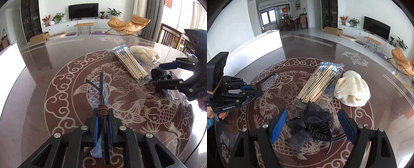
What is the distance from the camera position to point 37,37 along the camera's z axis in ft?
5.71

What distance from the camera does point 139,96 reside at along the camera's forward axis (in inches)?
6.09

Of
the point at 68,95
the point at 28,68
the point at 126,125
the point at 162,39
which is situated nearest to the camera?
the point at 126,125

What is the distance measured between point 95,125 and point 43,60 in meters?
0.27

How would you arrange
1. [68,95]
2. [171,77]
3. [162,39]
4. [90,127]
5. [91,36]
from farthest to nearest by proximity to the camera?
[162,39] → [91,36] → [171,77] → [68,95] → [90,127]

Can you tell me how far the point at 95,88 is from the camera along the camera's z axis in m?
0.16

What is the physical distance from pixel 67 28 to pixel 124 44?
2.62m

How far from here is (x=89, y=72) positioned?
19.3cm

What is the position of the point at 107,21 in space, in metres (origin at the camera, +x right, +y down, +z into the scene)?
(0.115, -1.889, 2.129)

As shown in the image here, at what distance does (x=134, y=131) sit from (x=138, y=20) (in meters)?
2.32

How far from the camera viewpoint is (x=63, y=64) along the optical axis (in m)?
0.21

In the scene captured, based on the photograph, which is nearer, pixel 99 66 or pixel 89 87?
pixel 89 87

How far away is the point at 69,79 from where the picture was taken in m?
0.17

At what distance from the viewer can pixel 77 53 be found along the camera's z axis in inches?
10.02

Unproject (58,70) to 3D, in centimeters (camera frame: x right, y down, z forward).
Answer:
(-11.0, -3.5, 19.5)

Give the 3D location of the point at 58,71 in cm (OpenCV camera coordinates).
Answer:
(-11.1, -3.3, 19.2)

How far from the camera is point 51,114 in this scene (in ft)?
0.39

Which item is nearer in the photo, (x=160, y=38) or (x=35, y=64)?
(x=35, y=64)

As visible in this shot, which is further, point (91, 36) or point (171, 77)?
point (91, 36)

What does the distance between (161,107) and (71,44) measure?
36.1cm

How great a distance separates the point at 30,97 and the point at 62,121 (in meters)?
0.10

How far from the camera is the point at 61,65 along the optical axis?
21.0 cm

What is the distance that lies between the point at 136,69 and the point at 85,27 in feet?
8.20
